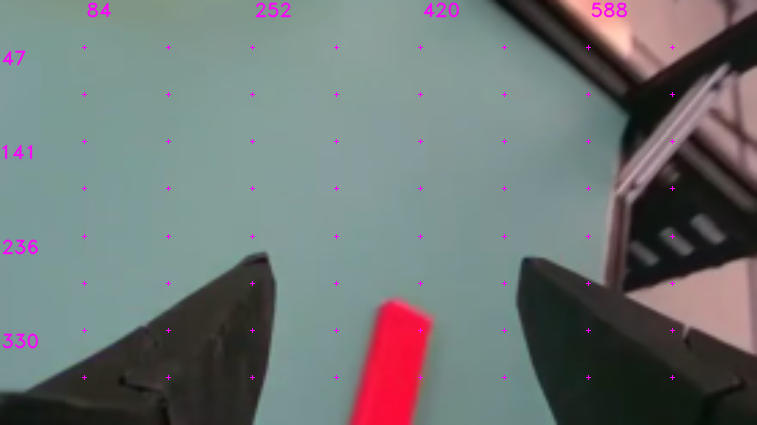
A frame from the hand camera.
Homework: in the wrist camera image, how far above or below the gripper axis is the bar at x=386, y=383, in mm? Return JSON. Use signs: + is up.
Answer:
{"up_mm": -150}
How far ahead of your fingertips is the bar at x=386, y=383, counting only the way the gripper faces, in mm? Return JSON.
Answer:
{"answer_mm": 151}
